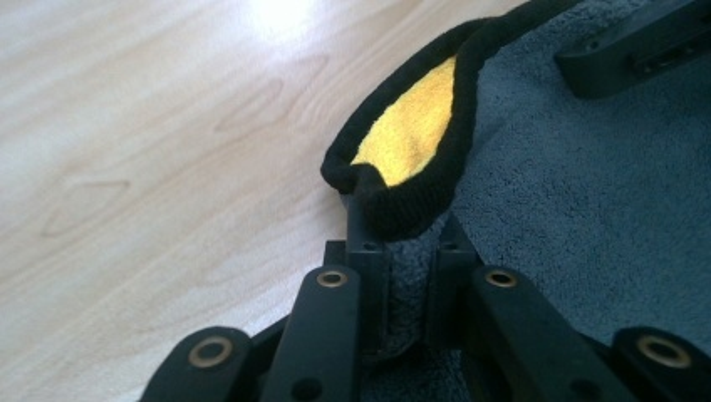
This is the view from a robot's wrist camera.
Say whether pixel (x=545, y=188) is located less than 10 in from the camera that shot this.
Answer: Yes
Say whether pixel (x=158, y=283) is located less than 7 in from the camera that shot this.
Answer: Yes
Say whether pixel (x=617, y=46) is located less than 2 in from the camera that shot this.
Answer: No
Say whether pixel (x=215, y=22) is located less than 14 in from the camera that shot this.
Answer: Yes
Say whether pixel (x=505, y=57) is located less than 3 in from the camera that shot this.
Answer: No
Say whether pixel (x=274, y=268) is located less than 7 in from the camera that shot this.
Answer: Yes
